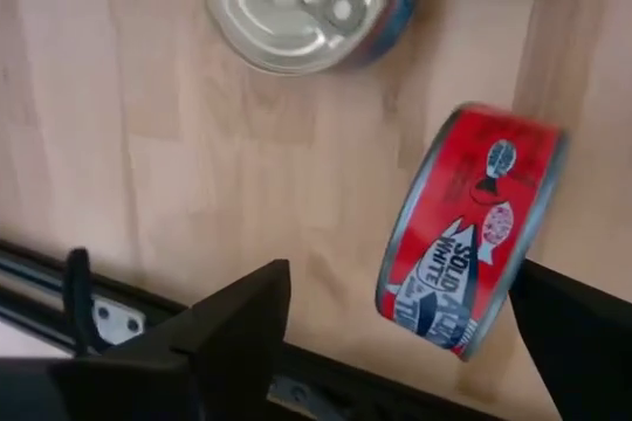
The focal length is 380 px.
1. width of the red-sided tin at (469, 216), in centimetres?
I'd estimate 3.3 cm.
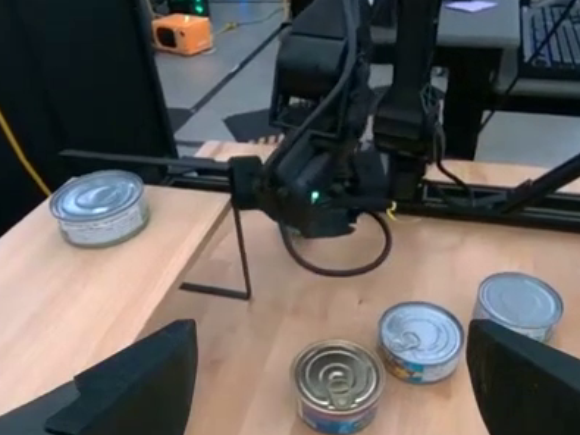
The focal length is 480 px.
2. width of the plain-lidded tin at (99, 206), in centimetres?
I'd estimate 7.5 cm.
